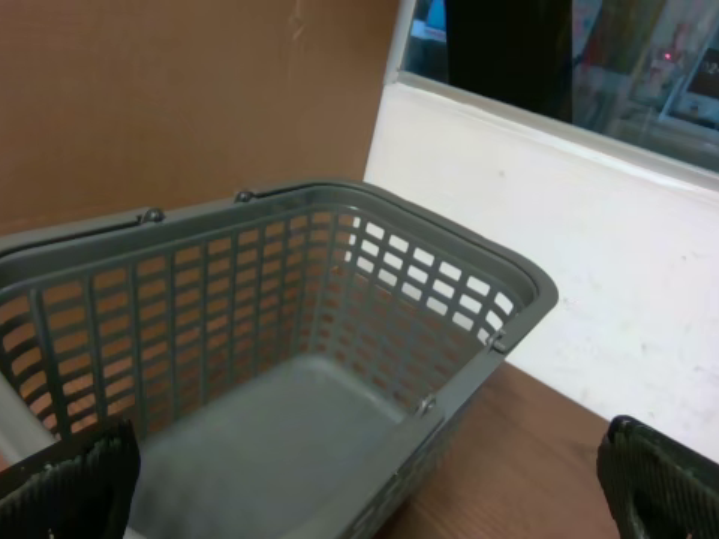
Relative to my fingers, the grey basket at (187, 316) is on my left.
The fingertips would draw even with the grey basket at (187, 316) after a forward move of thirty-four centimetres.
